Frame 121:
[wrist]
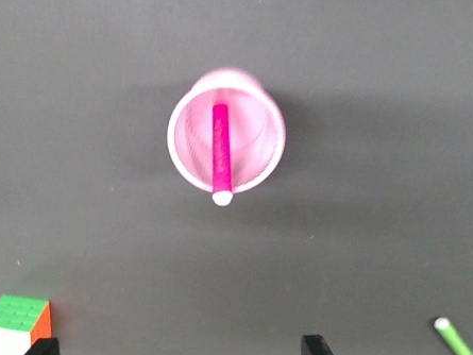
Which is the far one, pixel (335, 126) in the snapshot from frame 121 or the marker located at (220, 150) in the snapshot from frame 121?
That's pixel (335, 126) in the snapshot from frame 121.

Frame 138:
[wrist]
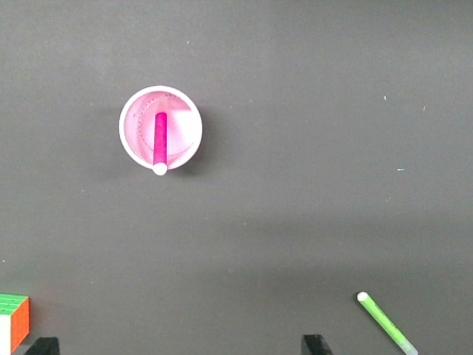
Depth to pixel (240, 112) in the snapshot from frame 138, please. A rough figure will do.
Roughly 548 mm.

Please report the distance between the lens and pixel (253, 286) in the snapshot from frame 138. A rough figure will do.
That's 585 mm.

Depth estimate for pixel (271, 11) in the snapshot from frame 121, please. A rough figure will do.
Estimated at 382 mm.

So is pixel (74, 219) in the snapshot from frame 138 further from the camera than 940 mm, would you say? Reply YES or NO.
NO

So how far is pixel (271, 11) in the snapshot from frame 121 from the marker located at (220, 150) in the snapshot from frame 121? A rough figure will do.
It comes to 142 mm.

